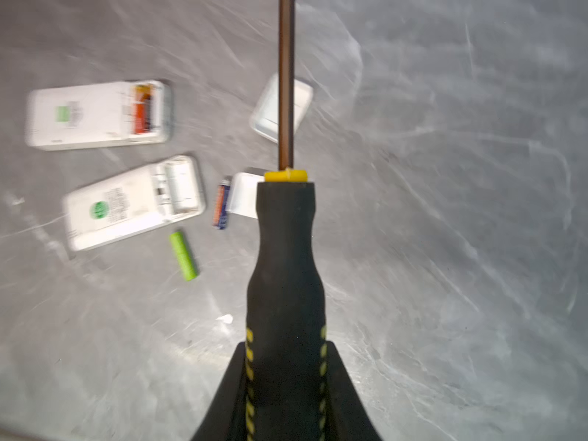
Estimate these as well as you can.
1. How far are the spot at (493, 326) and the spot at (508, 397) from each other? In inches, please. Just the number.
2.0
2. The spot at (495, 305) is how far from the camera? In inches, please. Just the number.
8.2
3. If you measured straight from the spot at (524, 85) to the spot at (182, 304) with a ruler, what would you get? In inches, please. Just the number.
13.8
